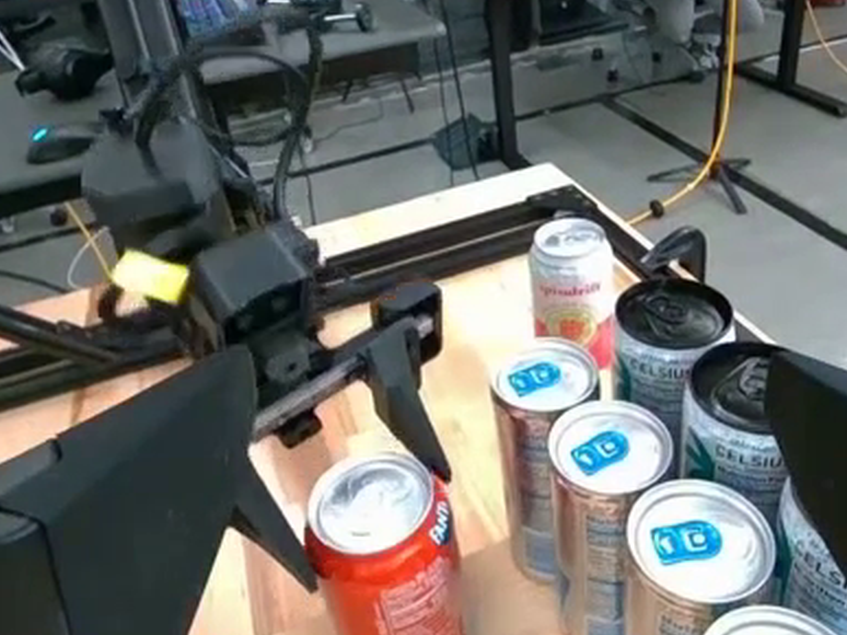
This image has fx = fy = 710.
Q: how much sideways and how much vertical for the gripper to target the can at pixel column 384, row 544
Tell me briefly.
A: Adjust 42 millimetres left and 153 millimetres down.
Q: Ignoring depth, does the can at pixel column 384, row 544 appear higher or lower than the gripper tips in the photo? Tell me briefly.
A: In the photo, the can at pixel column 384, row 544 appears lower than the gripper tips.
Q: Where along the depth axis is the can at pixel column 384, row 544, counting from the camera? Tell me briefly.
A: About 284 millimetres from the camera.
